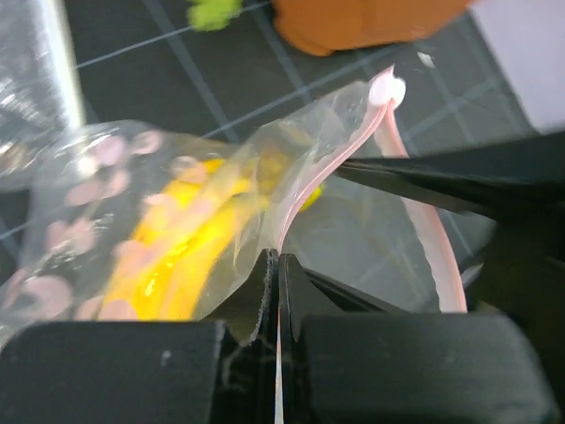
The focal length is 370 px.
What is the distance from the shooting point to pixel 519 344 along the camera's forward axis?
1.28 inches

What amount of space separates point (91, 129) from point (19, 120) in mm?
55

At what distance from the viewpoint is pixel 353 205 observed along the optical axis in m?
0.423

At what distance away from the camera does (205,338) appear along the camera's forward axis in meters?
0.033

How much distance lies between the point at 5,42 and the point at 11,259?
185 mm

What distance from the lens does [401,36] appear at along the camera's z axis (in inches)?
17.27

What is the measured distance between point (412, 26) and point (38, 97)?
15.33 inches

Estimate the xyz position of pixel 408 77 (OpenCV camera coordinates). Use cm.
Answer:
(16.7, -17.9, 48.7)

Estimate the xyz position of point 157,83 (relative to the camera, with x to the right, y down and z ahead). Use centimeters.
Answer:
(-12.2, -12.6, 36.0)

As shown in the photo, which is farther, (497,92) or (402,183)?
(497,92)

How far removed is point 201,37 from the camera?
38.5 cm

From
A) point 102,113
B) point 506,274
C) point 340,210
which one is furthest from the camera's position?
point 340,210

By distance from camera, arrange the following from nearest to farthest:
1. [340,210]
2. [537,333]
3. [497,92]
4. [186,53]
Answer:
[537,333] < [186,53] < [340,210] < [497,92]

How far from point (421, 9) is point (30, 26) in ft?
1.207

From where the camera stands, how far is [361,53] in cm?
46.3

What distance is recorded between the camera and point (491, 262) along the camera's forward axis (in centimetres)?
15.1

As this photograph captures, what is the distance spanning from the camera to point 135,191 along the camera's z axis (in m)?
0.324

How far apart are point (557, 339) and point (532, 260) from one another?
3.1cm

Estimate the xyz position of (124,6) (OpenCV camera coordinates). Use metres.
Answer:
(-0.155, -0.201, 0.359)

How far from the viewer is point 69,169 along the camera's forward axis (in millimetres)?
319

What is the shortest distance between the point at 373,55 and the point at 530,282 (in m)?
0.414

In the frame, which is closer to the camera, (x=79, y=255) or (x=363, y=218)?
(x=79, y=255)

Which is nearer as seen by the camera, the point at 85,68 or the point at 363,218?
the point at 85,68
